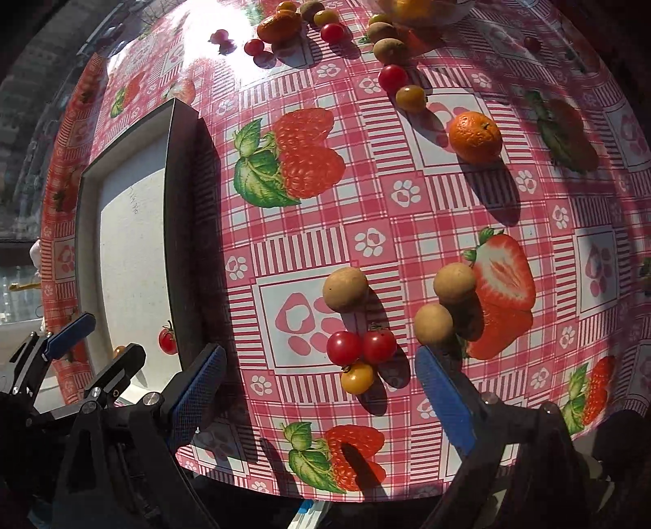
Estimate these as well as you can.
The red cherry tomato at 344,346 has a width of 2.2 centimetres.
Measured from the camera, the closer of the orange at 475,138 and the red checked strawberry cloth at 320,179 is the orange.
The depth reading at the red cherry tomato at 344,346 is 14.6 centimetres.
